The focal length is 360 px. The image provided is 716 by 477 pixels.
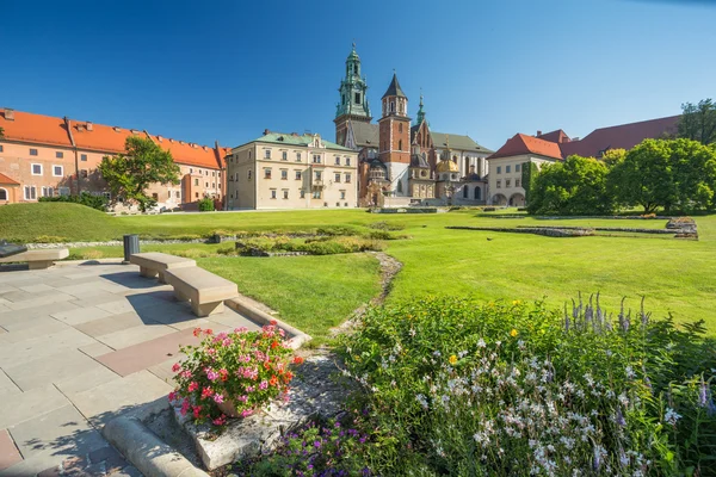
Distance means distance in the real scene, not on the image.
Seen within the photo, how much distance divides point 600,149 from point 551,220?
56640 mm

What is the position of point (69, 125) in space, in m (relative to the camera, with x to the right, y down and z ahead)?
(-43.92, -17.19, 54.97)

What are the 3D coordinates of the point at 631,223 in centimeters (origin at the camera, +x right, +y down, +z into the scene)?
(1937, -106, 2552)

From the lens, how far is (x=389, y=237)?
781 inches

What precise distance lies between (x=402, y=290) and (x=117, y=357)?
5.53m

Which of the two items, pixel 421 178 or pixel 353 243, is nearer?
pixel 353 243

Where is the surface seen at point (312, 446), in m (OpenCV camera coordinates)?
(-0.36, 1.63, 2.82)

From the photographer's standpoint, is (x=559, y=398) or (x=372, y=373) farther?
(x=372, y=373)

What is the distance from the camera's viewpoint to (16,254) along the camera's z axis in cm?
1109

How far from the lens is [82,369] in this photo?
461 centimetres

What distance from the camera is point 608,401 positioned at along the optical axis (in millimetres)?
2551

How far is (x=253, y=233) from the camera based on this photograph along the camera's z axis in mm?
22703

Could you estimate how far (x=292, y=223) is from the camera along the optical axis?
29.4m

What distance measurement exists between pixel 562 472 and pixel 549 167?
4514cm

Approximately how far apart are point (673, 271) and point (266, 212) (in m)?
40.4

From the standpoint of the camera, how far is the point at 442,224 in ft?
96.1

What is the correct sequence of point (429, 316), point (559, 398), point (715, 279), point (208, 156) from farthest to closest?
point (208, 156), point (715, 279), point (429, 316), point (559, 398)

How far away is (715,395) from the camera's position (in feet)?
8.43

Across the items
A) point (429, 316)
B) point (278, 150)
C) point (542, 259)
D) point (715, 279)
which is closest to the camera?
point (429, 316)

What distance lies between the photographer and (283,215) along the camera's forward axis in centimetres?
4034

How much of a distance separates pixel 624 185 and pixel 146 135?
72234mm

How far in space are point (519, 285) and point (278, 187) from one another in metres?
56.3

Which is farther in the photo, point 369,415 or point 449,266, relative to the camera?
point 449,266
